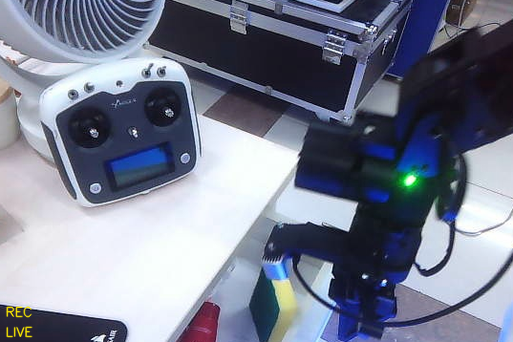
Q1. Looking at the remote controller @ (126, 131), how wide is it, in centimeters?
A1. Approximately 17.5cm.

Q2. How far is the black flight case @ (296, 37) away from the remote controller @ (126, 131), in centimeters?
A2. Approximately 136.9cm.

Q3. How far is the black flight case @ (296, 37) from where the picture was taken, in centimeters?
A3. Approximately 167.4cm.

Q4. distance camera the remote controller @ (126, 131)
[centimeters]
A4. Approximately 50.1cm.

